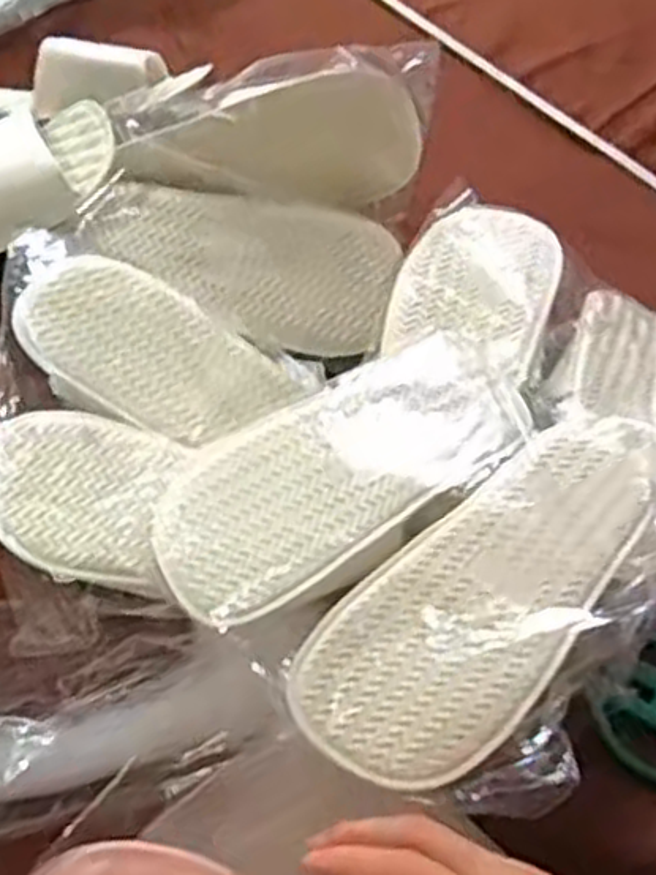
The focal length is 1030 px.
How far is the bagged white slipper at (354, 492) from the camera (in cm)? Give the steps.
Edge pixels: (171, 594), (495, 364)
Actual size across the view ~ 22.2 cm
Size in pixels = sqrt((495 - 171)**2 + (594 - 364)**2) = 397 px
Distance = focal length * actual size / size in pixels = 1030 * 22.2 / 397 = 57.6 cm
